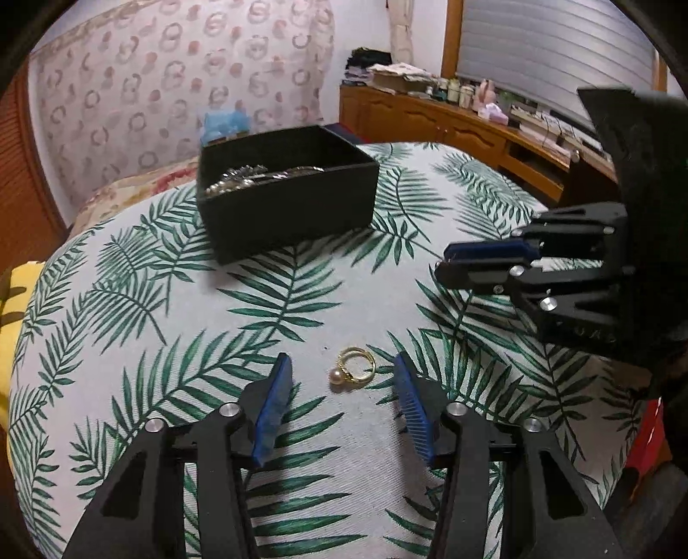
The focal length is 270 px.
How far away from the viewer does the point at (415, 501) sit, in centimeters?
9.0 centimeters.
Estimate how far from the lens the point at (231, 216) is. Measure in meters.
0.153 meters.
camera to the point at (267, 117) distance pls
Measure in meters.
1.665 meters.
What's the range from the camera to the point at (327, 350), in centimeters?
14.1 centimeters.
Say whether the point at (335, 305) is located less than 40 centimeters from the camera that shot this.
Yes.
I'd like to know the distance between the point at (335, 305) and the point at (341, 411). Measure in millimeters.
65 millimeters.
